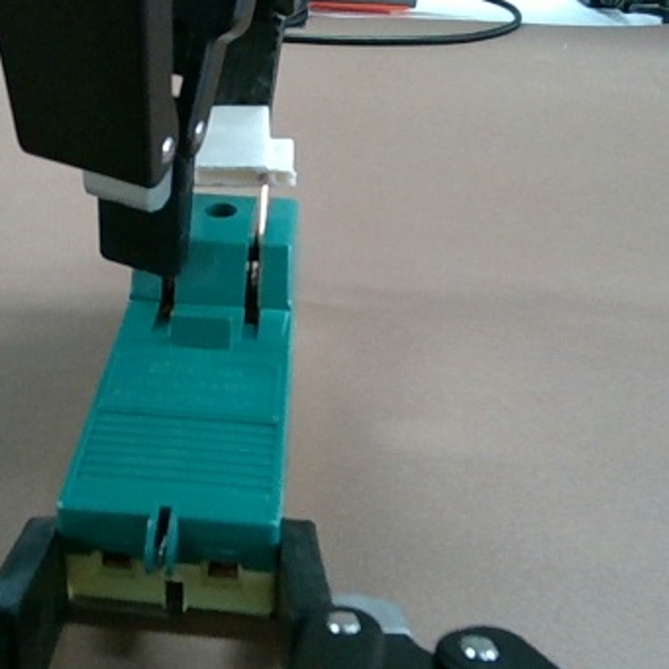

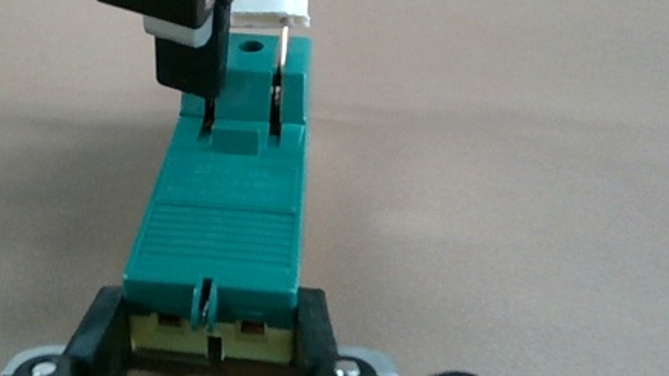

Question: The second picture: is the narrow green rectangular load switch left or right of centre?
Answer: Left.

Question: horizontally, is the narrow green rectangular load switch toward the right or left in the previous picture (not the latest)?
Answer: Left.

